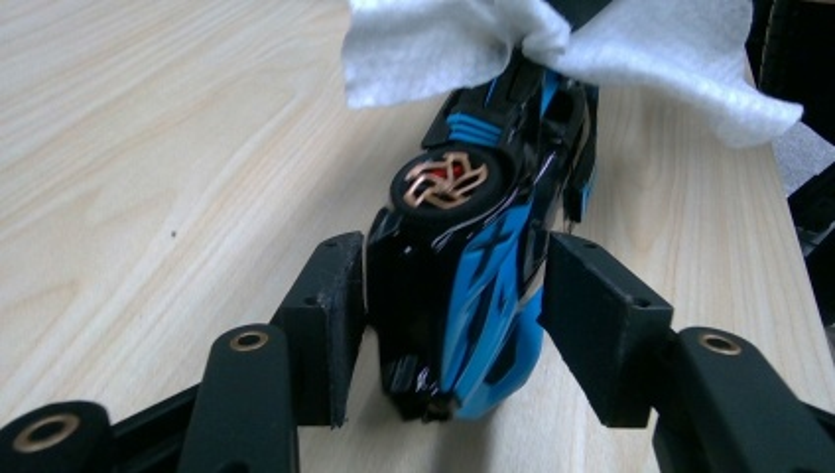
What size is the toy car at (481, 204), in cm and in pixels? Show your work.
Real size: about 8.4 cm
Edges: (414, 417), (527, 62)
Apparent size = sqrt((527 - 414)^2 + (417 - 62)^2) = 373 px
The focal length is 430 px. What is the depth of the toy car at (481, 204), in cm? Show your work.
Depth = focal length * real size / apparent size = 430 * 8.4 / 373 = 9.7 cm
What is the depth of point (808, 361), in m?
0.145
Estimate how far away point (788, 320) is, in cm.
15.5
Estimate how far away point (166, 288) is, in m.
0.129
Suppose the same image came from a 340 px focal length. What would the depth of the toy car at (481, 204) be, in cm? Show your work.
Depth = focal length * real size / apparent size = 340 * 8.4 / 373 = 7.7 cm
